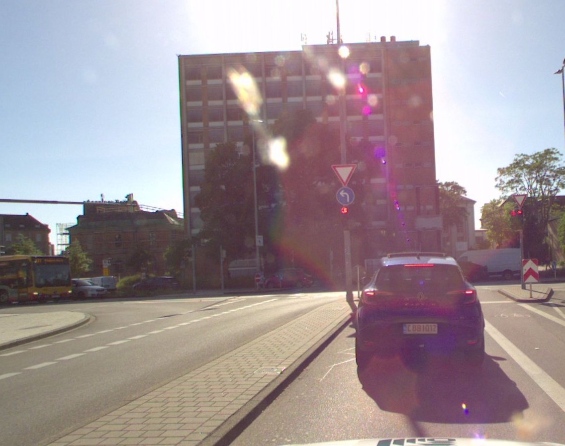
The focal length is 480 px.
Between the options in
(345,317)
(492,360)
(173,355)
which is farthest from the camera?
(345,317)

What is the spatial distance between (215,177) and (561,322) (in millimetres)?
50554

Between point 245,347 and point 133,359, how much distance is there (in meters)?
2.08

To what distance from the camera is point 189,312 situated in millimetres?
17853

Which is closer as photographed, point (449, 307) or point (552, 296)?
point (449, 307)

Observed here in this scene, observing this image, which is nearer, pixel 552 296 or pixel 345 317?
pixel 345 317

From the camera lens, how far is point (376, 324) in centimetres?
612

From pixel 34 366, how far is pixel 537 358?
26.8 feet

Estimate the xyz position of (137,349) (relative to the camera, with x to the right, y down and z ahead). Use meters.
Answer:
(-2.55, 2.37, 9.95)

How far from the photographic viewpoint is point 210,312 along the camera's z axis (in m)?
17.5

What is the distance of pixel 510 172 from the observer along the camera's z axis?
68.3 metres

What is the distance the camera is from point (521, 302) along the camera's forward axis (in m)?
13.7

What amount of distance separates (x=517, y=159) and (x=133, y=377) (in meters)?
67.2

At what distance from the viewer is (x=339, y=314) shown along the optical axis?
39.4 feet

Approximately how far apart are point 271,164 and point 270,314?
43453mm

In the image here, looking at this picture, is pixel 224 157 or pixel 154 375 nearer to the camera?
pixel 154 375

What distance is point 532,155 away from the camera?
64664mm

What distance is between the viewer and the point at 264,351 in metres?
7.65

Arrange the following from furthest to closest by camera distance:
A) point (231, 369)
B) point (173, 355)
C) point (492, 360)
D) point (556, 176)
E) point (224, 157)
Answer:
point (556, 176)
point (224, 157)
point (173, 355)
point (231, 369)
point (492, 360)

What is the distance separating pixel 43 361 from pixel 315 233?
45.7 m

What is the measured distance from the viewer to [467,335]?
5.72m

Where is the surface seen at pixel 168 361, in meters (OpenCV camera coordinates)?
(-1.67, 2.18, 8.25)

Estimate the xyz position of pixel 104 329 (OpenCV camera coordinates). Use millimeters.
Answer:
(-4543, 2898, 14652)
